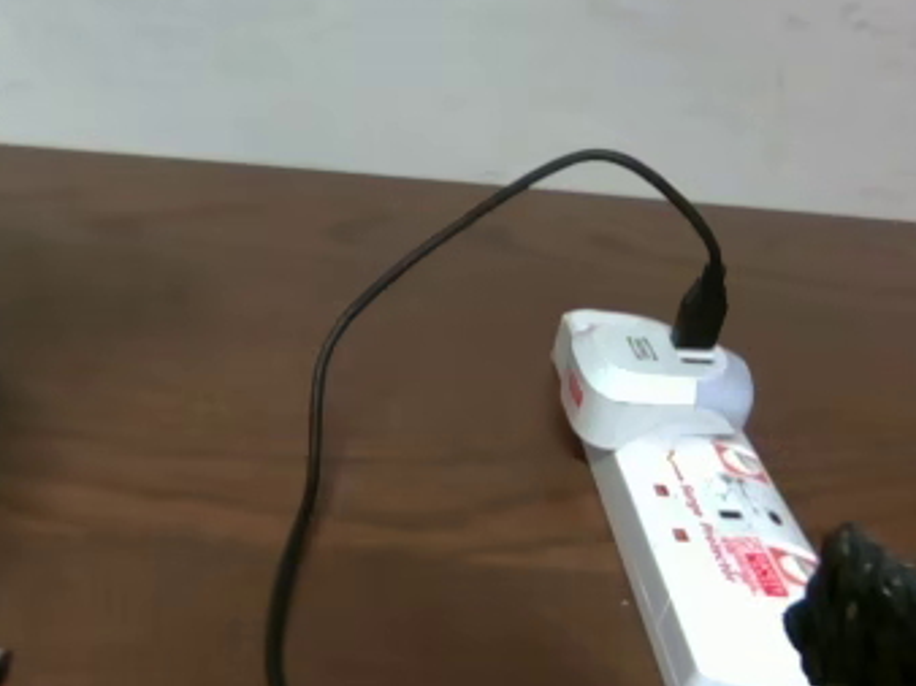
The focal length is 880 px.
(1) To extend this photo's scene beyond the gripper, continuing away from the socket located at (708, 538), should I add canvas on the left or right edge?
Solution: left
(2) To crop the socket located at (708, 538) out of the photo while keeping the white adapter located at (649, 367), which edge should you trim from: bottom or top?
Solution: bottom
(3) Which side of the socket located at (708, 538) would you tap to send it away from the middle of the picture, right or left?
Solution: left
